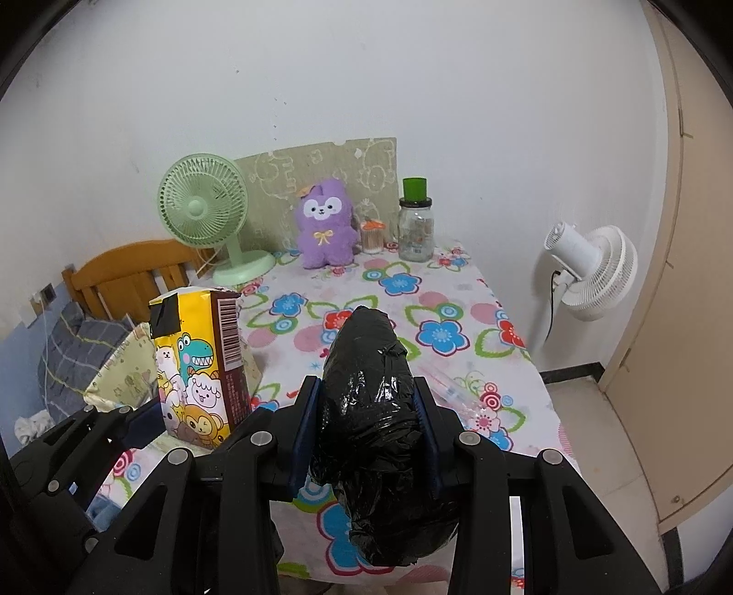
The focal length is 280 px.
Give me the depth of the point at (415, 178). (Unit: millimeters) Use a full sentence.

Along the camera's viewing axis, the point at (415, 178) is 539 millimeters out.

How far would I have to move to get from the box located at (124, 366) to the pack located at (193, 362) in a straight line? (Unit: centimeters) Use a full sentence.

A straight line from the box located at (124, 366) to the pack located at (193, 362) would be 33.0 centimeters long.

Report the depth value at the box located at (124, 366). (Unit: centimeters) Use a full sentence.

Measured from the camera, the box located at (124, 366) is 28.8 centimeters away.

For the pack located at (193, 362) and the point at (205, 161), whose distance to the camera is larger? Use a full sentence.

Between the pack located at (193, 362) and the point at (205, 161), the one lying at greater depth is the point at (205, 161).

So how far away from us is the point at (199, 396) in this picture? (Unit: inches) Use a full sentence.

The z-distance from the camera to the point at (199, 396) is 4.1 inches.

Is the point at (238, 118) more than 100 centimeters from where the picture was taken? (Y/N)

N.

